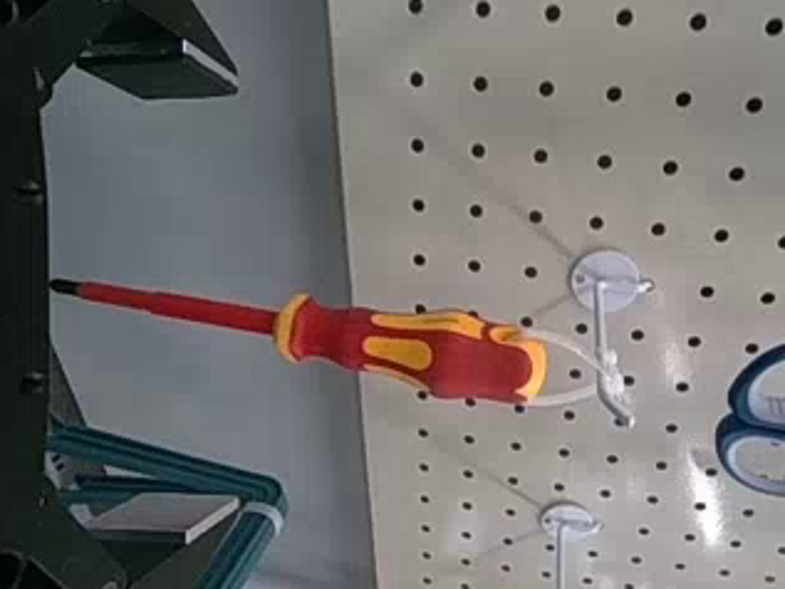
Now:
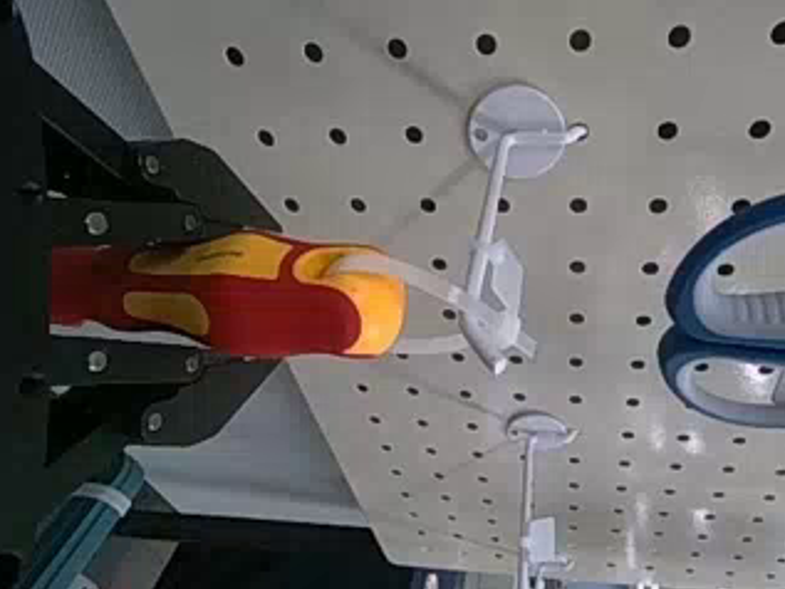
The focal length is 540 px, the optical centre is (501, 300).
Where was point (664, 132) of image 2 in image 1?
[704, 292]
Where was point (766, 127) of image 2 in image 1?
[772, 297]
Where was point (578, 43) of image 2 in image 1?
[656, 230]
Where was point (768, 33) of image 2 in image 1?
[776, 241]
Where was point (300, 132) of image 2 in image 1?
[447, 260]
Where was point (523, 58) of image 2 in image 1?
[619, 234]
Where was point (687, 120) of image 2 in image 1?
[722, 287]
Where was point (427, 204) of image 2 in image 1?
[526, 321]
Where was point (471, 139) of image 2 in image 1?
[572, 281]
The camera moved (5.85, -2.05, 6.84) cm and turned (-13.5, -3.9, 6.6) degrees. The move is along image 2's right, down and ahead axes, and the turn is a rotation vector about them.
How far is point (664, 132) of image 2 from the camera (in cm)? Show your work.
Same point in image 1: (704, 292)
Lens distortion: small
Corrected for the turn = (704, 292) rotated by (13.5, 3.9, -6.6) degrees = (746, 132)
Disparity in x = 746 - 664 = 82 px
Pixels from centre = 746 - 501 = 245 px
Depth = (focal length * move right - pixels from centre * move ahead) / disparity = (540 * 5.85 - 245 * 6.84) / 82 = (3159 - 1675.8) / 82 = 1483.2 / 82 = 18.1 cm
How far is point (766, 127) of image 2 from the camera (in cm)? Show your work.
Same point in image 1: (772, 297)
Lens distortion: small
Corrected for the turn = (772, 297) rotated by (13.5, 3.9, -6.6) degrees = (821, 128)
Disparity in x = 821 - 766 = 55 px
Pixels from centre = 821 - 501 = 320 px
Depth = (focal length * move right - pixels from centre * move ahead) / disparity = (540 * 5.85 - 320 * 6.84) / 55 = (3159 - 2188.8) / 55 = 970.2 / 55 = 17.6 cm
